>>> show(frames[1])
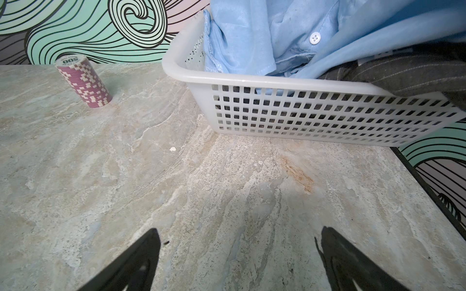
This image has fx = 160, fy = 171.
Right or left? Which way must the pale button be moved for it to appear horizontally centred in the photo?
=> left
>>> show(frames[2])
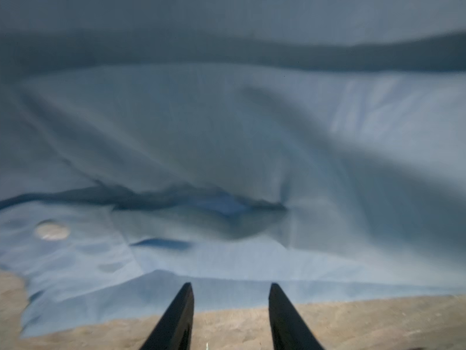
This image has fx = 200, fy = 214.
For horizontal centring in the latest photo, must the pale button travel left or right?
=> right
